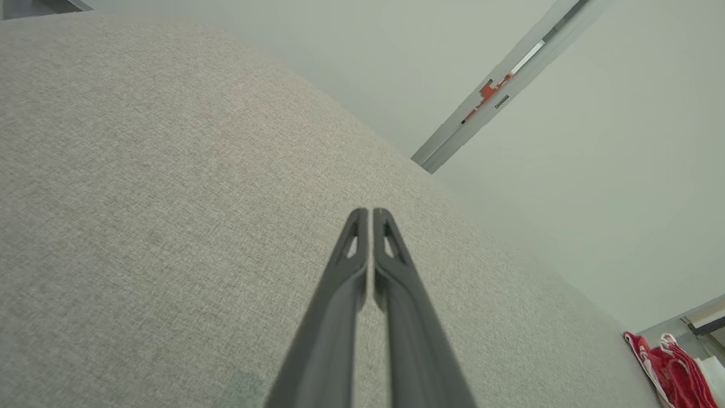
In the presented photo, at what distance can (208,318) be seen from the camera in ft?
0.53

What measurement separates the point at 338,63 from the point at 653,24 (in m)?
0.62

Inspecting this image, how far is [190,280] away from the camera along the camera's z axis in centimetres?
16.8

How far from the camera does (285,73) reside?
1.322 ft

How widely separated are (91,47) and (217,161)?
149 millimetres

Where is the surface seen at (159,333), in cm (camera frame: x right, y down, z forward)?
(-9.7, 6.2, 14.6)

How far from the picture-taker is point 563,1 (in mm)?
561

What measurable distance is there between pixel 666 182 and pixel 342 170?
0.86m

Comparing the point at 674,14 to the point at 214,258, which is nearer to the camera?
the point at 214,258

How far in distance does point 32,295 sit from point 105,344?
0.122ft

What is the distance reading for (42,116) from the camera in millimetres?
177

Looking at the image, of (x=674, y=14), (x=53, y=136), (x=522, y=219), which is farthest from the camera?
(x=522, y=219)

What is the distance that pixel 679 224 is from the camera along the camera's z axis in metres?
0.78

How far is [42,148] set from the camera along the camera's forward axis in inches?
6.51

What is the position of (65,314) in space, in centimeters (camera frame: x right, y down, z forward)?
(-13.0, 4.8, 13.0)

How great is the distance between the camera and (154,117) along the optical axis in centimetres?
22.4

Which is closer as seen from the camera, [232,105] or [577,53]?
[232,105]

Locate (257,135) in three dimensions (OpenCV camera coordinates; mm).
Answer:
(-93, -62, 275)

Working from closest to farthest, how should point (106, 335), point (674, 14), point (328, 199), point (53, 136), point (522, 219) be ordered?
point (106, 335) → point (53, 136) → point (328, 199) → point (674, 14) → point (522, 219)

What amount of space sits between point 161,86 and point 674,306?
1.41m

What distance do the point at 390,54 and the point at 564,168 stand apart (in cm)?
50.0

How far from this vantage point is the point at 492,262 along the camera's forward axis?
1.245 ft

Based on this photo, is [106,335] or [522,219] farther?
[522,219]
